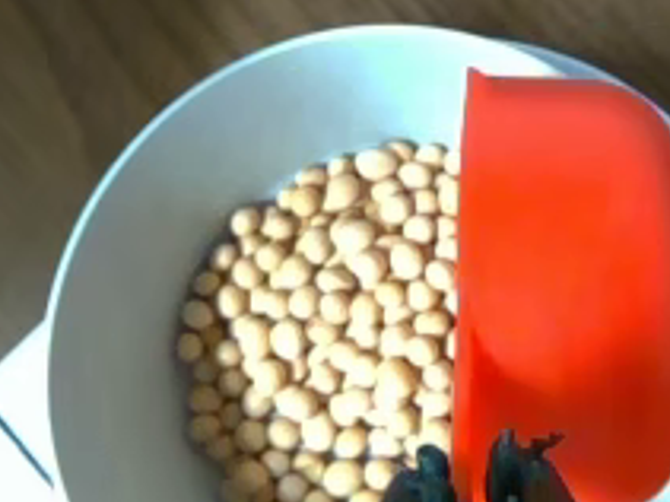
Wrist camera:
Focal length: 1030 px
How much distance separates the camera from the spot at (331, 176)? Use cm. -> Approximately 22.3 cm.
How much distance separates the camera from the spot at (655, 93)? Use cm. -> Approximately 25.8 cm.
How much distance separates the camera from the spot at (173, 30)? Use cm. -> Approximately 28.7 cm.
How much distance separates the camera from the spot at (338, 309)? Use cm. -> Approximately 21.3 cm.
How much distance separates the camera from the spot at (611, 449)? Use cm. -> Approximately 12.4 cm.
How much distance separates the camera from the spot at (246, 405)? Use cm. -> Approximately 22.0 cm.
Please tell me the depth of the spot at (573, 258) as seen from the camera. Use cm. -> Approximately 12.6 cm.
